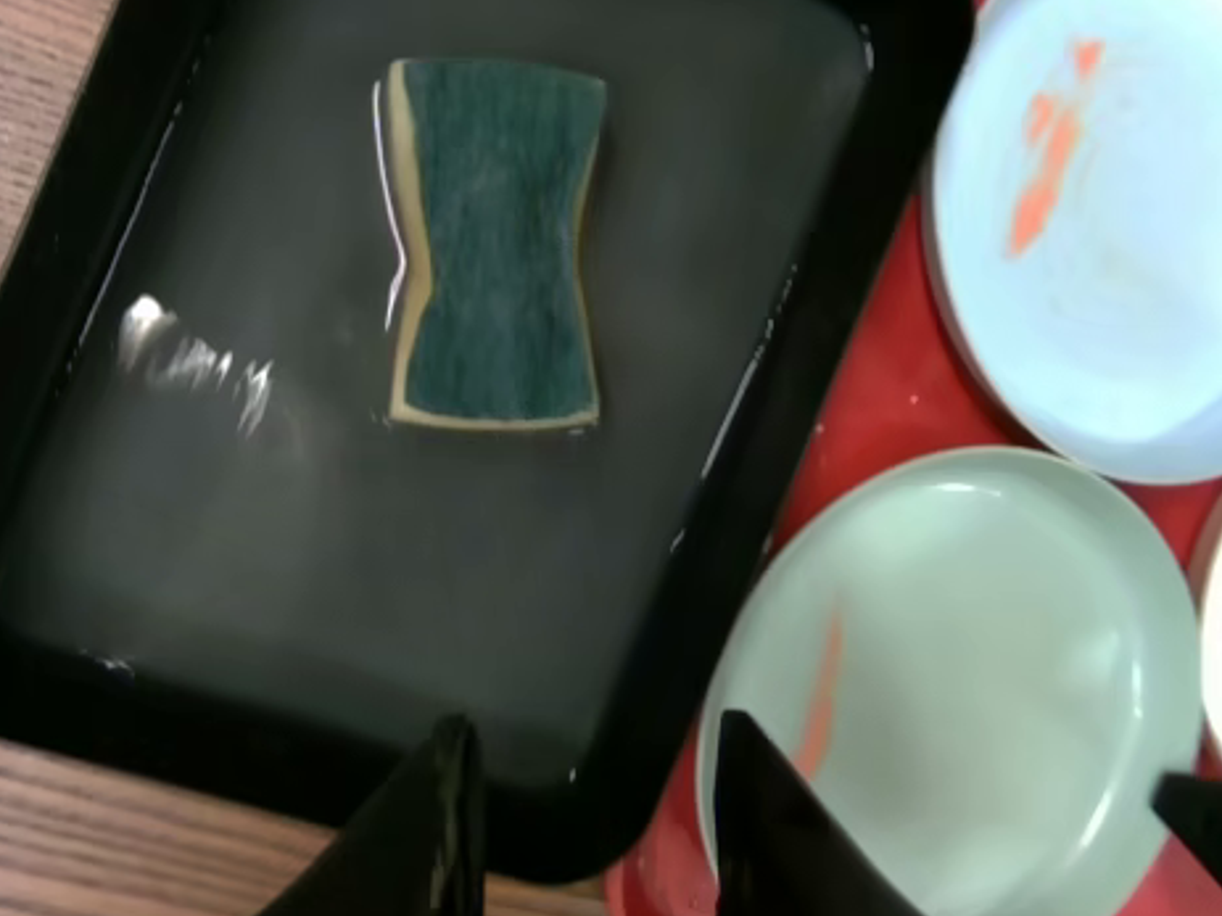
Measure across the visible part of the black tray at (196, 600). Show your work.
Physical size ~ 20.2 cm
Edge pixels: (43, 185), (785, 484)
Apparent size = sqrt((785 - 43)**2 + (484 - 185)**2) = 800 px
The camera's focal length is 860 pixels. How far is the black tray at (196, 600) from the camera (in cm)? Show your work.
Depth = focal length * physical size / apparent size = 860 * 20.2 / 800 = 21.7 cm
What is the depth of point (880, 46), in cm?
25.8
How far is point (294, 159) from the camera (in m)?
0.225
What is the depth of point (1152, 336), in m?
0.297
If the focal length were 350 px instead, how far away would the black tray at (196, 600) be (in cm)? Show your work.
Depth = focal length * physical size / apparent size = 350 * 20.2 / 800 = 8.8 cm
